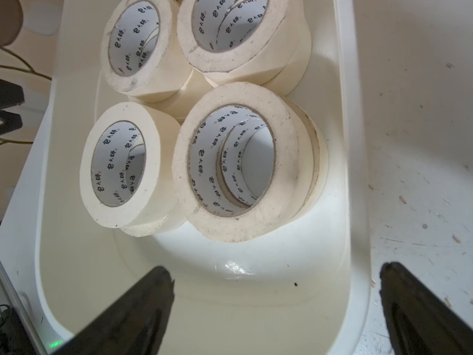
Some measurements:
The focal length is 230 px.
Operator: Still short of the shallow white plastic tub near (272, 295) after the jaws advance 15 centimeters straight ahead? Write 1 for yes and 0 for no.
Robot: 0
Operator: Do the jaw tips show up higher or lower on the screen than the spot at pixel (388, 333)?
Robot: higher
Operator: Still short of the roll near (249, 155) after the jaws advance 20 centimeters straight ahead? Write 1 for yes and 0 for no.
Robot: 0
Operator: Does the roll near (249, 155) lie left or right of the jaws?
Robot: left
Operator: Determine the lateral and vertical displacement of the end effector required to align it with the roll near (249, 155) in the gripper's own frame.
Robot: 2.6 centimeters left, 2.6 centimeters down
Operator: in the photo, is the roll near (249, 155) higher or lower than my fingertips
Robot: higher
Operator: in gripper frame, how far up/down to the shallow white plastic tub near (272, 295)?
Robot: 12.6 centimeters down
